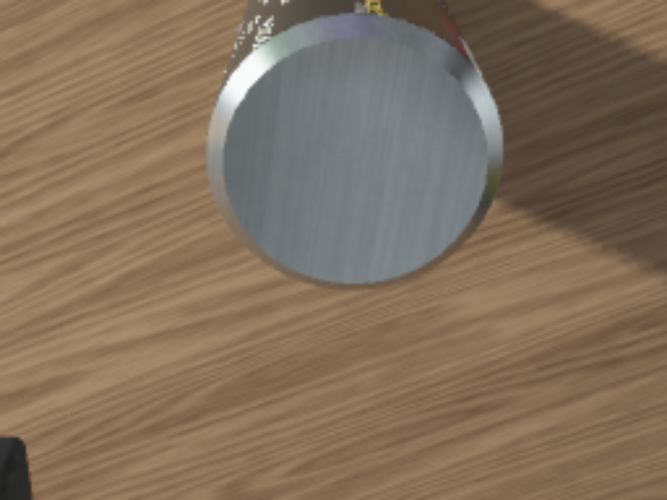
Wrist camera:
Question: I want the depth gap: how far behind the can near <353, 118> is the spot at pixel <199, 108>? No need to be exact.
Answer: 13 centimetres

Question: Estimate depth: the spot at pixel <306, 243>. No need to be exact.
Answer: 22 centimetres

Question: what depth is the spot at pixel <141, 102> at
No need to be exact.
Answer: 33 centimetres

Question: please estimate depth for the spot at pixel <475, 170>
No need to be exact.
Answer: 21 centimetres

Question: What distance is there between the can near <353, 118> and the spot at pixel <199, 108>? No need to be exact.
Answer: 14 centimetres

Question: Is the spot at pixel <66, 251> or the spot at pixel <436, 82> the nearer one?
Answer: The spot at pixel <436, 82>

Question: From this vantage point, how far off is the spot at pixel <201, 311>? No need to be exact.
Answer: 37 centimetres

